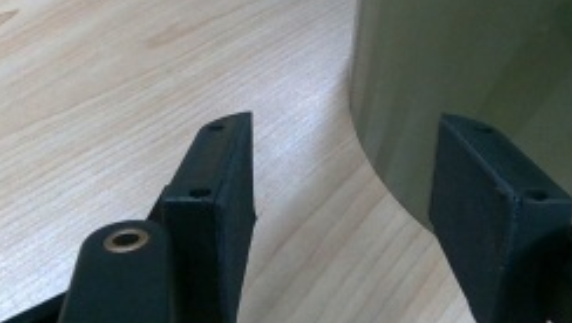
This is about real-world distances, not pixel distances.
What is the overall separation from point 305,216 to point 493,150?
0.106m

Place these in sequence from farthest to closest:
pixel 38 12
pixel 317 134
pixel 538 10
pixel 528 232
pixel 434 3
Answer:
pixel 38 12, pixel 317 134, pixel 434 3, pixel 538 10, pixel 528 232

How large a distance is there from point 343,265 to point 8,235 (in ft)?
0.381

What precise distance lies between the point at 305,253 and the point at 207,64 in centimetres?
9.4

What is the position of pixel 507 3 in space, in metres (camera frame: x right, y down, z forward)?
(0.048, -0.034, 0.107)

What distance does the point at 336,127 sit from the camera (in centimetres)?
20.7

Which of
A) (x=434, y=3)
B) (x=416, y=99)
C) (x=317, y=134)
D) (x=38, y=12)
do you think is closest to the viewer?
(x=434, y=3)

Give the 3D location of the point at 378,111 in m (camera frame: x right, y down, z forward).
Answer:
(0.032, -0.018, 0.176)

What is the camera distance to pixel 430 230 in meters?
0.186

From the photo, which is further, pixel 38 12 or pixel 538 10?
pixel 38 12

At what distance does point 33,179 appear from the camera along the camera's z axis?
0.614 ft

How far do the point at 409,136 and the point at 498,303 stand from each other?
0.091m

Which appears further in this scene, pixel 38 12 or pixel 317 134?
pixel 38 12

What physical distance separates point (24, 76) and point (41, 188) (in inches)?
2.14

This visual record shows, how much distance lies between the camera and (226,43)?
22.5 centimetres

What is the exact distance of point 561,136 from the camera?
120 mm

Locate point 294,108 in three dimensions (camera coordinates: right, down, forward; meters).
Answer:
(0.004, -0.022, 0.211)

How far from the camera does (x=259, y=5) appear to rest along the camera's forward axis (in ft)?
0.782

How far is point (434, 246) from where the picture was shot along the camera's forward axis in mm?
185

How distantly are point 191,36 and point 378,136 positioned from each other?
0.325ft

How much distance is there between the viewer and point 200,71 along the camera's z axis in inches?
8.54

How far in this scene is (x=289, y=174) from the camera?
19.5 cm

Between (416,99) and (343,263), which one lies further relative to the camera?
(343,263)
